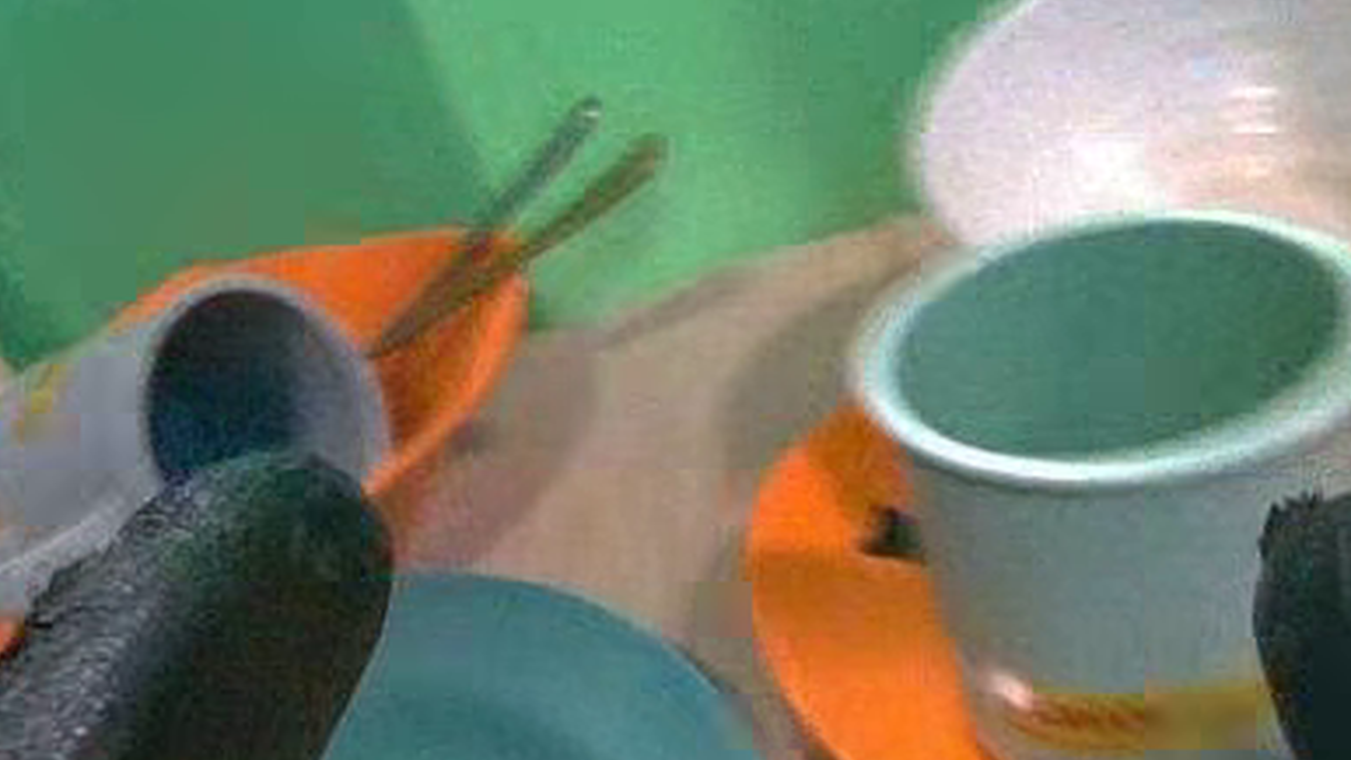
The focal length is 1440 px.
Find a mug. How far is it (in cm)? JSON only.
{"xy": [1104, 394], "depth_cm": 26.1}
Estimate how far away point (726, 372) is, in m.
0.425
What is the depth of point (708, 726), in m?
0.264
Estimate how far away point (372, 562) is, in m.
0.098
